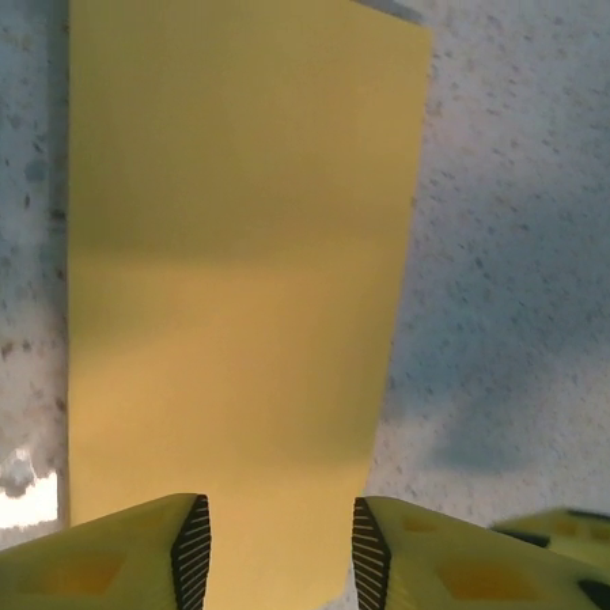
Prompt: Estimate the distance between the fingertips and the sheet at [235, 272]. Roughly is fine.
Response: approx 3 inches

